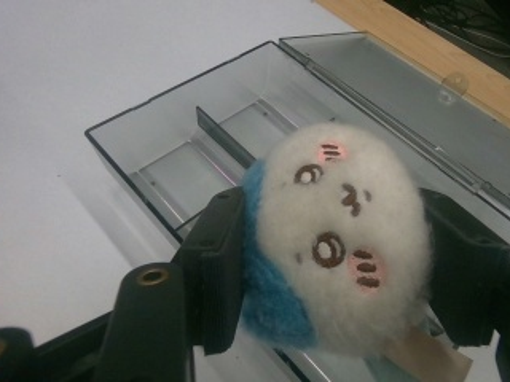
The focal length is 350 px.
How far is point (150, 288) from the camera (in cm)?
6.1
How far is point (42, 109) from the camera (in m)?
0.227
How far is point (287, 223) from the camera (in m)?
0.076
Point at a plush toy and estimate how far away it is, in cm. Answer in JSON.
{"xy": [338, 250], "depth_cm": 7.2}
